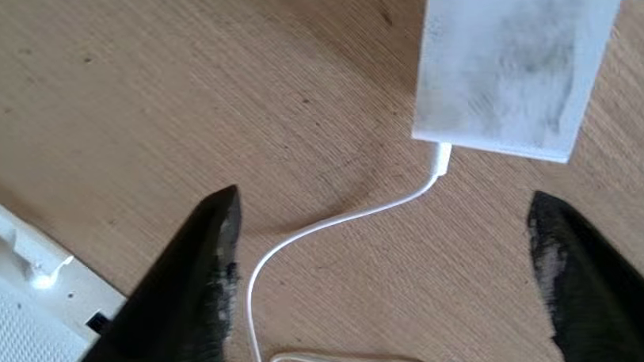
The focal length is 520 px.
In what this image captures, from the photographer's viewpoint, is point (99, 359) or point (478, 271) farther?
point (478, 271)

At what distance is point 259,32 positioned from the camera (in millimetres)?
185

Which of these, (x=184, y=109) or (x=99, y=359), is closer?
(x=99, y=359)

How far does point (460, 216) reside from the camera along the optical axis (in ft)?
0.64

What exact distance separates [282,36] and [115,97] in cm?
8.3

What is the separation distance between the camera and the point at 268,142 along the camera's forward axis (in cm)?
20.7

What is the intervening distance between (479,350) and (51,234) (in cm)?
22.6

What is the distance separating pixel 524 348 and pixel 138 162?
19.0 cm

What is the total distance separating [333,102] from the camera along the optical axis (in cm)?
18.9

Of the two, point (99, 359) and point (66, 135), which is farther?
point (66, 135)

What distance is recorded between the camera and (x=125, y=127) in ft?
0.74

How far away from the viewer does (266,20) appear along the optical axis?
18.2 cm

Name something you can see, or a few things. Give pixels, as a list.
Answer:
- adapter (508, 56)

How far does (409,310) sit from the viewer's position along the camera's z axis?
227mm

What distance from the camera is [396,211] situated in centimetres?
20.3

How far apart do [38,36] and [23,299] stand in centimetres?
12.7

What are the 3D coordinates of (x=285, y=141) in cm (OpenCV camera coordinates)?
(-1.4, -1.5, 20.4)

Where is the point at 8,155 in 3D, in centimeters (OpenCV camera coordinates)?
(-15.4, -1.2, 26.0)
